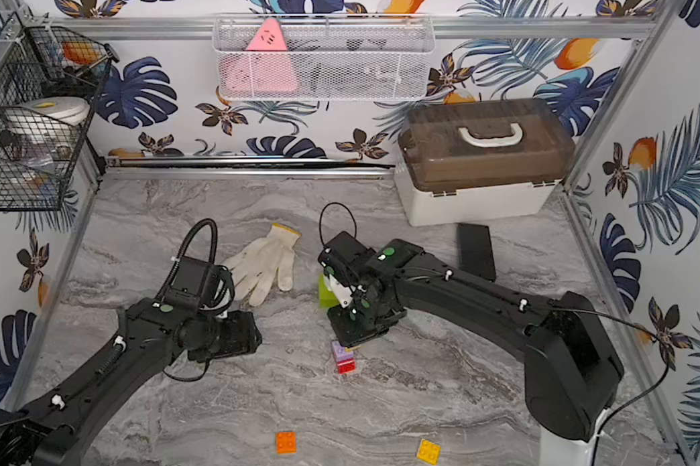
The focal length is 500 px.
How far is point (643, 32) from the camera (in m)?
0.95
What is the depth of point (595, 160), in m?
1.18
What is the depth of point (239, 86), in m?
0.92
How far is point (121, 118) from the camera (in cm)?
120.0
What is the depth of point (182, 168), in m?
1.30
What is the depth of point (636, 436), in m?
0.85
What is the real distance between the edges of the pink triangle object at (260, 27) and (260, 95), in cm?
11.9
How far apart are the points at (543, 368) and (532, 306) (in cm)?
7.1
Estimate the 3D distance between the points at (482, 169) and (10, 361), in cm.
99.1
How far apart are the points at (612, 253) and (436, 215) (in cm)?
40.2
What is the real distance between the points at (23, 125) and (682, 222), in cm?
115.4
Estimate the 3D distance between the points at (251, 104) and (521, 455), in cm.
88.7
